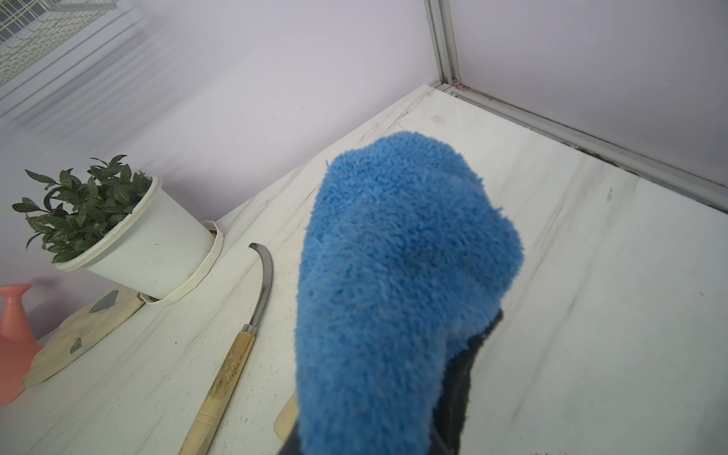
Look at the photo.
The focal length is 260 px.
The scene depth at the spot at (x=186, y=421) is 11.1 inches.
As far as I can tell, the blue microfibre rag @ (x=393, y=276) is 2.3 inches from the camera.
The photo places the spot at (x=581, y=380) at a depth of 6.8 inches.
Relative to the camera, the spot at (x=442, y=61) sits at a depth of 20.7 inches.
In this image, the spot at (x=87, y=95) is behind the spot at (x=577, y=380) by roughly 8.8 inches.
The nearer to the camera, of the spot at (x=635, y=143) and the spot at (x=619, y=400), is the spot at (x=619, y=400).
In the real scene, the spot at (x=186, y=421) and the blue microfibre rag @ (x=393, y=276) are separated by 14.0 inches, point to point.
